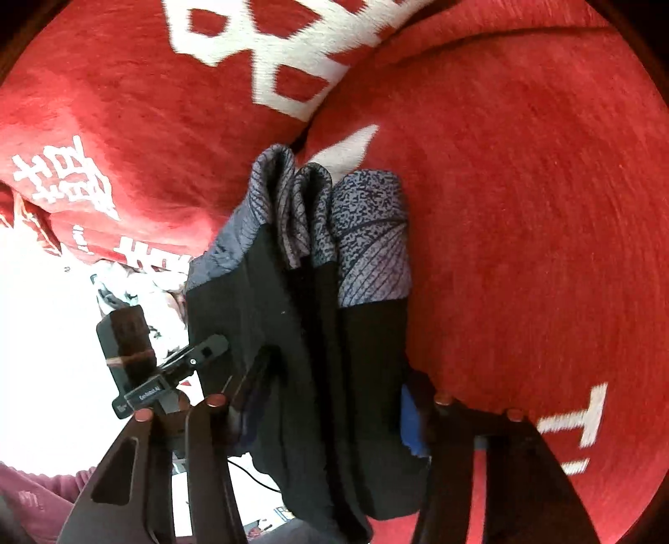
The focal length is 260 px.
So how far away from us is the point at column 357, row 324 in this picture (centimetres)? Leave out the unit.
10.9
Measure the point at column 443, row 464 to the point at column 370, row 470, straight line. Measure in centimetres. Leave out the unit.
6.3
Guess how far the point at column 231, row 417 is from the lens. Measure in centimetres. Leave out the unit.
7.5
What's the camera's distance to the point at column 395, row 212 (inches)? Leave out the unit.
4.4
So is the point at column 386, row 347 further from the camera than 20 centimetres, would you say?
no
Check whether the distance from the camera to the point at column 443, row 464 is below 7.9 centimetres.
yes
